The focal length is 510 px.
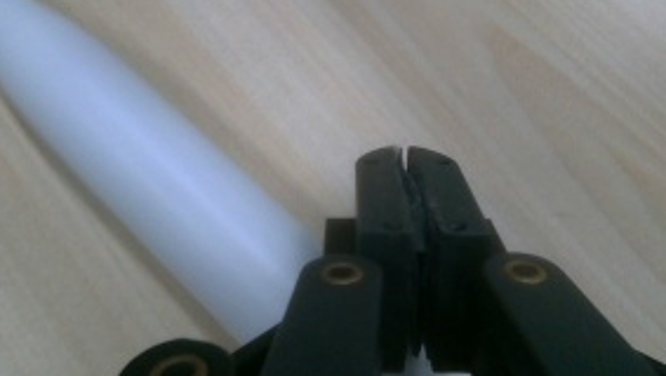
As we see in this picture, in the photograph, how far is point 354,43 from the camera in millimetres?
137

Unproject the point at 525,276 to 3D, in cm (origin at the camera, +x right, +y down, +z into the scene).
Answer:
(2.6, 1.2, 6.9)

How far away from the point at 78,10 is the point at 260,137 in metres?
0.063

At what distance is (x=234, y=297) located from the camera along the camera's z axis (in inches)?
3.58

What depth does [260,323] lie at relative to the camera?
0.293 ft

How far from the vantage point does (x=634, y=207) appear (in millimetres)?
125

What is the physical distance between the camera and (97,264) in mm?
119

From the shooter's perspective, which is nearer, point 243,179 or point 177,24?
point 243,179

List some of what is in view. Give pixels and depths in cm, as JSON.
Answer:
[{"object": "white handle", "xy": [128, 149], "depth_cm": 10.2}]

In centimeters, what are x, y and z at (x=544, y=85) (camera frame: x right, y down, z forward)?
(5.7, -2.8, 13.5)

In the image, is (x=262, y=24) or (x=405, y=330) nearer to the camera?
(x=405, y=330)

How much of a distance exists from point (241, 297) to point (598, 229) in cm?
8.8

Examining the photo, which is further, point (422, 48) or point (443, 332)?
point (422, 48)

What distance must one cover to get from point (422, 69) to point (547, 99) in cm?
3.4

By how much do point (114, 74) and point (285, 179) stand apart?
5.1 cm

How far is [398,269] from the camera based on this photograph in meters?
0.076

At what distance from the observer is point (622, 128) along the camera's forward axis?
13.1 centimetres

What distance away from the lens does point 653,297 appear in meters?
0.119
